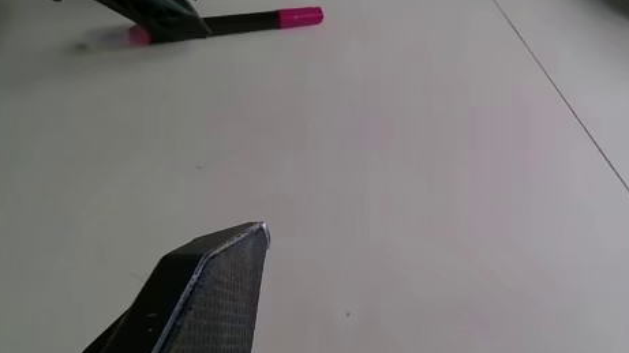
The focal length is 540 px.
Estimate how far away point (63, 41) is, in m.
0.314
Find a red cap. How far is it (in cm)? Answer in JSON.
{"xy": [306, 17], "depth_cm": 36.7}
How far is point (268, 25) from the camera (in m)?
0.358
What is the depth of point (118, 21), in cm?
33.6
